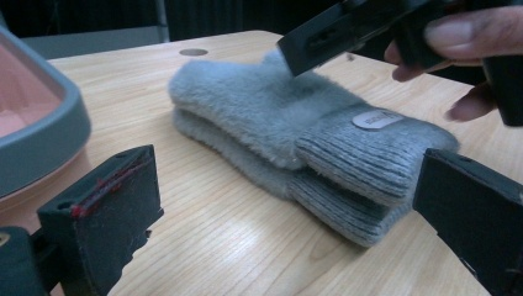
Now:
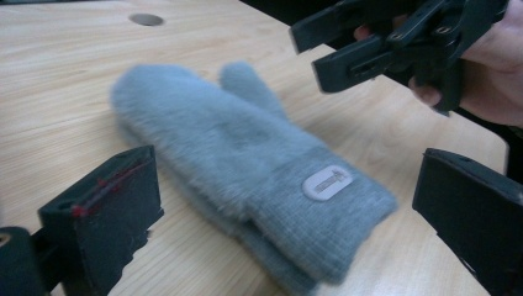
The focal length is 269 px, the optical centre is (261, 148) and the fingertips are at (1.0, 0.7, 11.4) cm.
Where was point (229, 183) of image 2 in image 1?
[280, 132]
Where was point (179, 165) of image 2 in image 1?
[232, 125]
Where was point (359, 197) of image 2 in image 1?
[413, 127]
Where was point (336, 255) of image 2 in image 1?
[397, 164]
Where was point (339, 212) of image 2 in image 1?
[394, 135]
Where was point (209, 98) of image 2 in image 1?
[254, 67]
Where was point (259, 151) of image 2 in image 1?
[306, 103]
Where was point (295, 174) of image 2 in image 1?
[344, 115]
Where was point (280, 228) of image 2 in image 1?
[335, 155]
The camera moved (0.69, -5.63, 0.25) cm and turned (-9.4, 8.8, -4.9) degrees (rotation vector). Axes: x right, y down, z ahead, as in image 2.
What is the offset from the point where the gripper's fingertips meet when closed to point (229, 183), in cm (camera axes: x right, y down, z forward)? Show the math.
Same point in image 1: (280, 132)
Lens distortion: small
Corrected for the turn = (280, 132) rotated by (9.4, -8.8, 4.9) degrees = (242, 87)
Parallax in y = 87 - 183 = -96 px
Pixels from centre = 87 - 148 = -61 px
Depth = (focal length * move down - pixels from centre * move ahead) / parallax = (269 * (-5.63) - (-61) * 0.25) / (-96) = (-1514.47 - (-15.25)) / (-96) = -1499.22 / (-96) = 15.6 cm
Right of the camera = (x - centre x) * depth / focal length = (229 - 261) * 15.6 / 269 = -1.9 cm
Down from the camera = (y - centre y) * depth / focal length = (183 - 148) * 15.6 / 269 = 2.0 cm
From the fingertips = (right, down, depth) - fingertips = (-1.9, 2.0, 15.6) - (1.0, 0.7, 11.4) = (-2.9, 1.3, 4.2) cm
Between the fingers? no
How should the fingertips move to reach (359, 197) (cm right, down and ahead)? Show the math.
Same point in image 1: (413, 127)
Lens distortion: small
Corrected for the turn = (413, 127) rotated by (9.4, -8.8, 4.9) degrees = (368, 96)
Parallax in y = 96 - 197 = -101 px
Pixels from centre = 96 - 148 = -52 px
Depth = (focal length * move down - pixels from centre * move ahead) / parallax = (269 * (-5.63) - (-52) * 0.25) / (-101) = (-1514.47 - (-13)) / (-101) = -1501.47 / (-101) = 14.9 cm
Right of the camera = (x - centre x) * depth / focal length = (359 - 261) * 14.9 / 269 = 5.4 cm
Down from the camera = (y - centre y) * depth / focal length = (197 - 148) * 14.9 / 269 = 2.7 cm
From the fingertips = (right, down, depth) - fingertips = (5.4, 2.7, 14.9) - (1.0, 0.7, 11.4) = (4.4, 2.0, 3.5) cm
Between the fingers? no
